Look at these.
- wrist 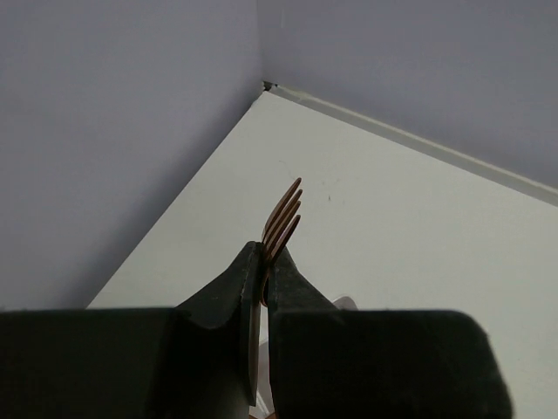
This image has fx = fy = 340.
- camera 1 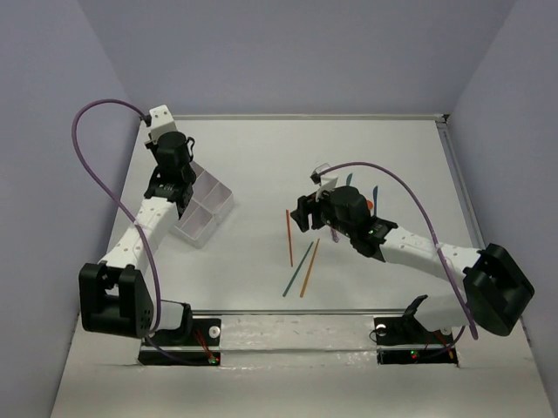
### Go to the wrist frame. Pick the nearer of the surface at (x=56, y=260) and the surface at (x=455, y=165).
The surface at (x=56, y=260).

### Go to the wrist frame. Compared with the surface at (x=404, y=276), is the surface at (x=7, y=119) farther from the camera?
No.

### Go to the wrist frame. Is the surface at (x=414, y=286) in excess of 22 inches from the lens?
No.

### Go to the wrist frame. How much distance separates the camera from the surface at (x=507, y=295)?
Around 15.4 inches.

